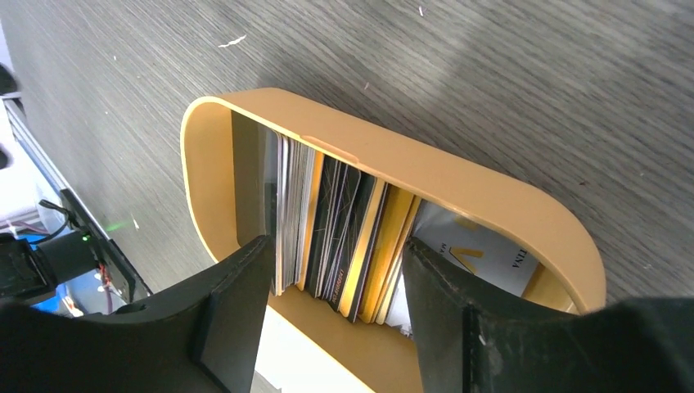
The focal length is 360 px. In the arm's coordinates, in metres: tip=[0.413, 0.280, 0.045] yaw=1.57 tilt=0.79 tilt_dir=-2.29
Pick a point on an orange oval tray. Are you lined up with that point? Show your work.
Orange oval tray: at (458, 184)
Where the gripper would land if it went straight down: (346, 236)
Gap right in the picture: about 0.048 m
Gap up in the picture: about 0.037 m
Picture right, in the arm's axes = (cos(yaw), sin(yaw)) = (cos(1.57), sin(1.57)) = (0.001, 1.000)
Picture up, in the arm's axes = (-sin(yaw), cos(yaw)) = (-1.000, 0.001)
Move = gap right * picture right + gap up * picture up = 0.048 * (0.001, 1.000) + 0.037 * (-1.000, 0.001) = (-0.037, 0.048) m
Target = tip + move = (0.413, 0.280) + (-0.037, 0.048) = (0.376, 0.328) m
Length of the move = sqrt((-0.037)^2 + 0.048^2) = 0.061 m
Lined up (within 0.02 m)? 0.061 >= 0.02, so no
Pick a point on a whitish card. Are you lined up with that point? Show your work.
Whitish card: at (479, 250)
Where the gripper would land if it went straight down: (346, 236)
Gap right in the picture: about 0.053 m
Gap up in the picture: about 0.006 m (measured parallel to the ground, though from here the point appears below the landing spot)
Picture right, in the arm's axes = (cos(yaw), sin(yaw)) = (cos(1.57), sin(1.57)) = (0.001, 1.000)
Picture up, in the arm's axes = (-sin(yaw), cos(yaw)) = (-1.000, 0.001)
Move = gap right * picture right + gap up * picture up = 0.053 * (0.001, 1.000) + 0.006 * (-1.000, 0.001) = (-0.006, 0.053) m
Target = tip + move = (0.413, 0.280) + (-0.006, 0.053) = (0.407, 0.333) m
Length of the move = sqrt((-0.006)^2 + 0.053^2) = 0.053 m
Lined up (within 0.02 m)? 0.053 >= 0.02, so no
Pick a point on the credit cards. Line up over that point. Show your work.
Credit cards: at (331, 208)
Where the gripper would land if it went straight down: (346, 236)
Gap right in the picture: about -0.007 m
Gap up in the picture: about 0.012 m
Picture right, in the arm's axes = (cos(yaw), sin(yaw)) = (cos(1.57), sin(1.57)) = (0.001, 1.000)
Picture up, in the arm's axes = (-sin(yaw), cos(yaw)) = (-1.000, 0.001)
Move = gap right * picture right + gap up * picture up = -0.007 * (0.001, 1.000) + 0.012 * (-1.000, 0.001) = (-0.012, -0.007) m
Target = tip + move = (0.413, 0.280) + (-0.012, -0.007) = (0.401, 0.273) m
Length of the move = sqrt((-0.012)^2 + (-0.007)^2) = 0.014 m
Lined up to begin with (within 0.02 m)? 0.014 < 0.02, so yes
